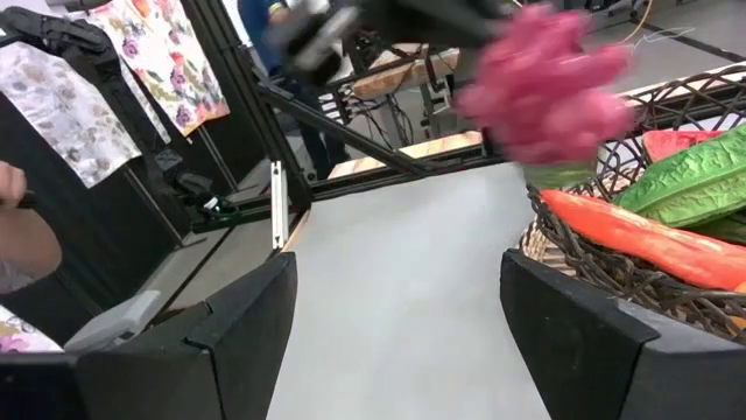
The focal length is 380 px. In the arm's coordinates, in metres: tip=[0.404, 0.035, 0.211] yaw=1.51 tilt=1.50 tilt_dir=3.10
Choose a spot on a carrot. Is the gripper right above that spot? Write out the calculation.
Carrot: at (653, 238)
Spot straight below the gripper: below the picture
Error right in the picture: about 0.149 m
Error up in the picture: about 0.129 m
Picture right, in the arm's axes = (cos(yaw), sin(yaw)) = (cos(1.51), sin(1.51)) = (0.061, 0.998)
Picture up, in the arm's axes = (-sin(yaw), cos(yaw)) = (-0.998, 0.061)
Move = error right * picture right + error up * picture up = 0.149 * (0.061, 0.998) + 0.129 * (-0.998, 0.061) = (-0.120, 0.157) m
Goal = tip + move = (0.404, 0.035) + (-0.120, 0.157) = (0.284, 0.192) m
Length of the move = sqrt((-0.120)^2 + 0.157^2) = 0.198 m
Lined up (within 0.02 m)? 0.198 >= 0.02, so no
